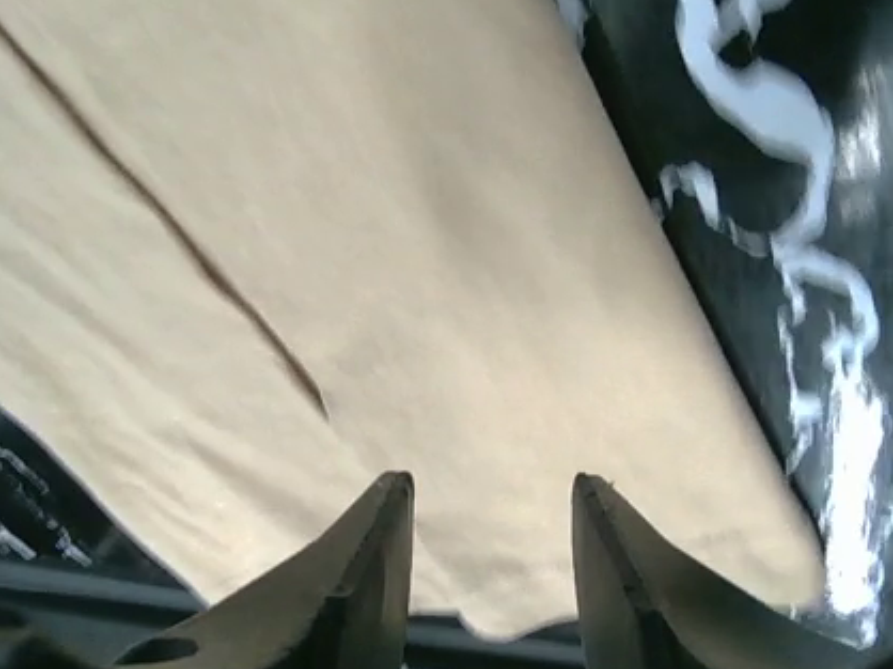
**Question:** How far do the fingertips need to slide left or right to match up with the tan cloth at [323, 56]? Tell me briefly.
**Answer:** Probably 32 mm to the left.

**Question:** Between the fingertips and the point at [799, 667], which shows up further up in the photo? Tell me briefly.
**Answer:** In the photo, the fingertips appear further up.

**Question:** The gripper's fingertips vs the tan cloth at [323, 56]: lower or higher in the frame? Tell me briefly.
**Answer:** The gripper's fingertips are lower in the frame.

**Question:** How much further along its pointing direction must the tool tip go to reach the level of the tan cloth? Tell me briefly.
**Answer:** 72 mm more.

